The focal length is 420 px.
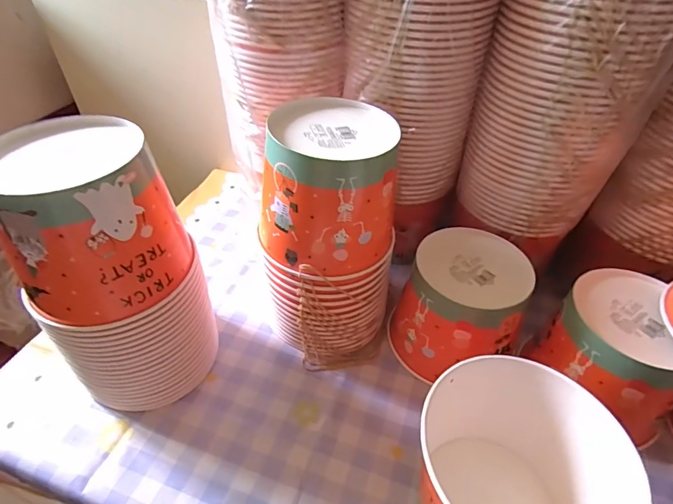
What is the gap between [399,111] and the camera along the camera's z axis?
478 mm

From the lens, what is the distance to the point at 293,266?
44.5 centimetres

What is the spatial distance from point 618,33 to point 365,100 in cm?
24.1

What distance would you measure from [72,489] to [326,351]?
0.964 ft

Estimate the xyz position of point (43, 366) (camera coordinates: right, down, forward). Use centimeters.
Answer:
(-36.2, 14.1, 51.7)

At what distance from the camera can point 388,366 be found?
530 millimetres

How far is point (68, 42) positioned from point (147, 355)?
0.896m

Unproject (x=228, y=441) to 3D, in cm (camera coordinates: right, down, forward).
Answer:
(-11.8, 20.6, 45.5)

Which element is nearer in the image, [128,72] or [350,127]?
[350,127]

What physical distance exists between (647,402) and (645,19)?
355 millimetres

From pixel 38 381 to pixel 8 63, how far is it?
905 millimetres

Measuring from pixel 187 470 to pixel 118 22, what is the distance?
105.5 centimetres

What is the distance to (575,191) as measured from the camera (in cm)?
47.1

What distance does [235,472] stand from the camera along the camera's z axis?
0.430 metres

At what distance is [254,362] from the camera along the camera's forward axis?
1.739ft

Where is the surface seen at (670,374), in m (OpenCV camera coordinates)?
(0.313, 0.115, 0.392)

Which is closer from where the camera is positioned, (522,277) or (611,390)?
(611,390)

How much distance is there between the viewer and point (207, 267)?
0.655 metres

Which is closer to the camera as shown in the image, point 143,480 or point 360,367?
point 143,480

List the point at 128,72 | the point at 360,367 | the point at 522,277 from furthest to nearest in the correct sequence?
the point at 128,72 → the point at 360,367 → the point at 522,277

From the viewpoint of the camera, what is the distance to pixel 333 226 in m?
0.409

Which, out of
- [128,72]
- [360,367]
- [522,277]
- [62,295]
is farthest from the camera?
[128,72]

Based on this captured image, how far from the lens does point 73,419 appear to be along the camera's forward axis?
466mm
